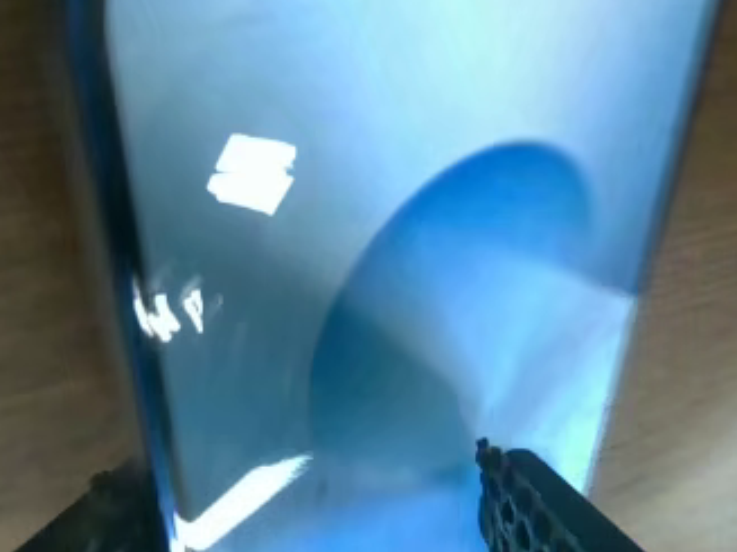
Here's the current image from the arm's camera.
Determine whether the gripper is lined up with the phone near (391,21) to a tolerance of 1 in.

nope

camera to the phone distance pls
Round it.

about 3 in

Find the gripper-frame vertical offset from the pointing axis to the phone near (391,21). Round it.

2 in up

